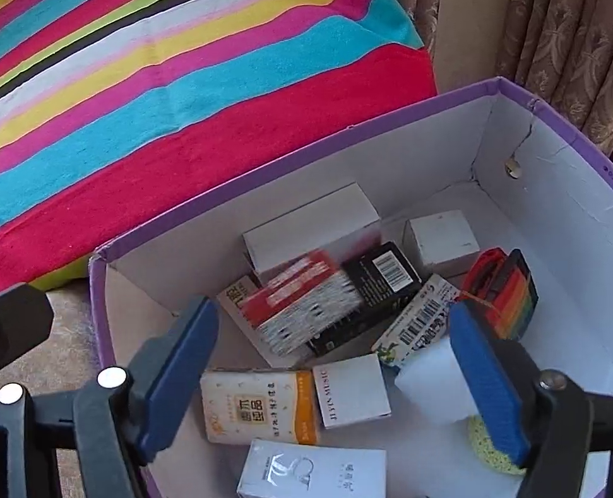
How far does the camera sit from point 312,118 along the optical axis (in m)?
0.236

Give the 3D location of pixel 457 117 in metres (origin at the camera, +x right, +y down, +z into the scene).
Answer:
(0.103, -0.088, 0.240)

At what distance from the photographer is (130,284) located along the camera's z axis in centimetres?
23.5

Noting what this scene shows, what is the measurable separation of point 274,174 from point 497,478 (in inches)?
9.65

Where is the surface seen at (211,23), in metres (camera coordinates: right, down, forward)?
(-0.096, -0.214, 0.323)

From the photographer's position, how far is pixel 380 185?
0.272 meters

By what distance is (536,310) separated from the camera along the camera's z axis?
257mm

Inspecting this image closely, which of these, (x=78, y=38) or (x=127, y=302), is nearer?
(x=127, y=302)

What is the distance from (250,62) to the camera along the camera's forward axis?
276 millimetres

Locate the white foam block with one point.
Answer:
(434,382)

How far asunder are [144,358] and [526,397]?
0.286ft

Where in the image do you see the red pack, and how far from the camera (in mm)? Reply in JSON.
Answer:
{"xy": [300, 309], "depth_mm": 227}

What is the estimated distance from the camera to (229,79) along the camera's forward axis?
26.8 centimetres

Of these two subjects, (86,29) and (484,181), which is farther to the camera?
(86,29)

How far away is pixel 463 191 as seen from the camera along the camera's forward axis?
314 mm

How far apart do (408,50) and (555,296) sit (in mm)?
223

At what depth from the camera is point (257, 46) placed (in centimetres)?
28.7

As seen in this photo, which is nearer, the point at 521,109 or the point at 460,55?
the point at 521,109
